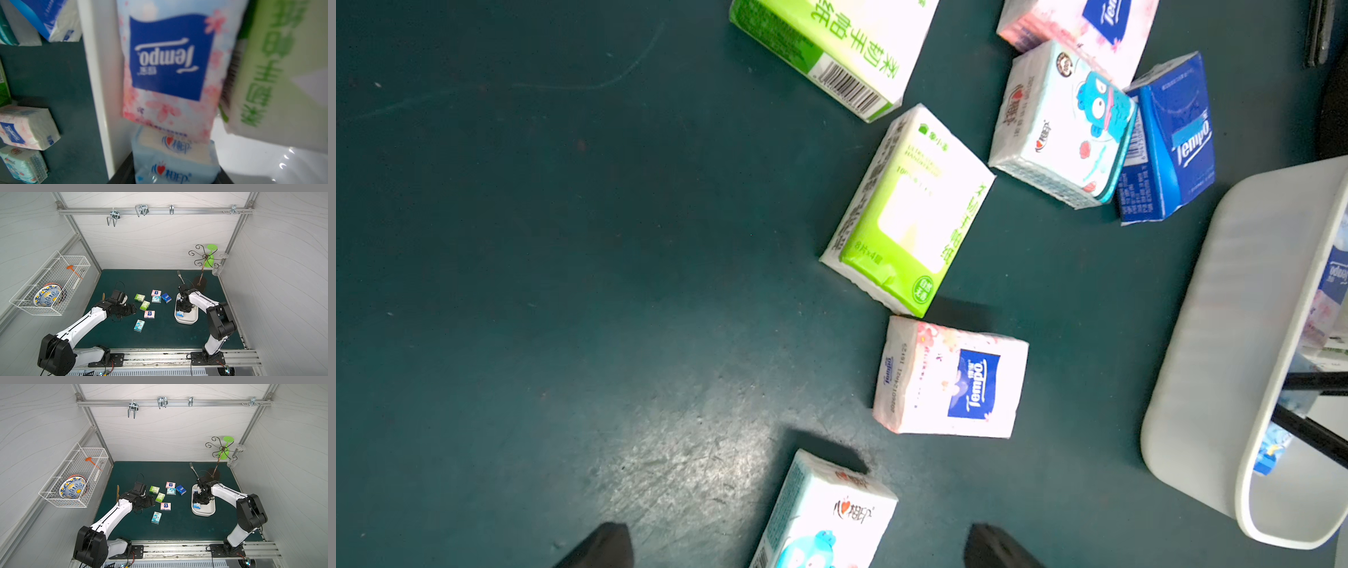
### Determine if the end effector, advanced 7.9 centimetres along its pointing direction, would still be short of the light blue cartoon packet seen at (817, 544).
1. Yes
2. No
2

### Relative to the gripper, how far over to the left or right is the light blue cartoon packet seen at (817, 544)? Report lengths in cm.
right: 0.7 centimetres

